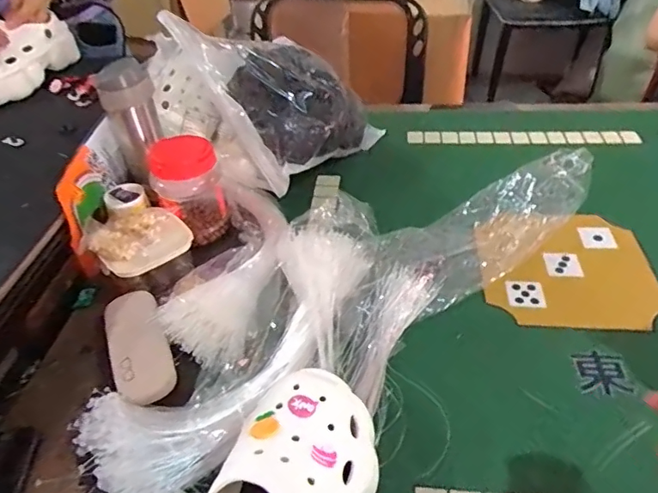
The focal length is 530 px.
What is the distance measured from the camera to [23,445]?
1.710 ft

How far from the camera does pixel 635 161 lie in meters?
0.937

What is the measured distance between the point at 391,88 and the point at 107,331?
1.872 metres

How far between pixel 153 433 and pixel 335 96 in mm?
550

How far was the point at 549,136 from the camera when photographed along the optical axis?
94.0 cm

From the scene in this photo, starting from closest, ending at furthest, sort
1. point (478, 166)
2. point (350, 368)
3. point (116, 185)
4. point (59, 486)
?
point (59, 486)
point (350, 368)
point (116, 185)
point (478, 166)

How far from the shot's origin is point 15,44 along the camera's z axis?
0.887 metres

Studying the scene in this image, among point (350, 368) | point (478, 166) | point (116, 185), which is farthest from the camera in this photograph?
point (478, 166)

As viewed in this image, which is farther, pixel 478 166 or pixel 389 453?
pixel 478 166

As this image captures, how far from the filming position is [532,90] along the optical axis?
103.02 inches

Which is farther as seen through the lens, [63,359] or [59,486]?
[63,359]

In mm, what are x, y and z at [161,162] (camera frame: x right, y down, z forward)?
(-216, -108, 683)

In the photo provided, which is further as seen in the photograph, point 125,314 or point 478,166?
point 478,166

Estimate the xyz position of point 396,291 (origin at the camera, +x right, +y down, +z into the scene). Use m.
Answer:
(0.083, 0.056, 0.652)

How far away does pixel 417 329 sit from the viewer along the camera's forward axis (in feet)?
2.036

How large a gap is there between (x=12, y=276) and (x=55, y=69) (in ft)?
1.953

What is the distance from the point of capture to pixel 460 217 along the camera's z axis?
768 millimetres

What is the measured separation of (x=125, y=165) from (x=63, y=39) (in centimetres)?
37.5

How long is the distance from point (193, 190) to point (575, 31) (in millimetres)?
2399

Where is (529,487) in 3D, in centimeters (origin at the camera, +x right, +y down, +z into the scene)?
(18.1, 21.7, 47.7)

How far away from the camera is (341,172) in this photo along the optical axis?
914 millimetres

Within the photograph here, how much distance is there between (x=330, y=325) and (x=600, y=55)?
2285 millimetres

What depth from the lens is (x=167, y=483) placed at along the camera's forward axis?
1.570ft
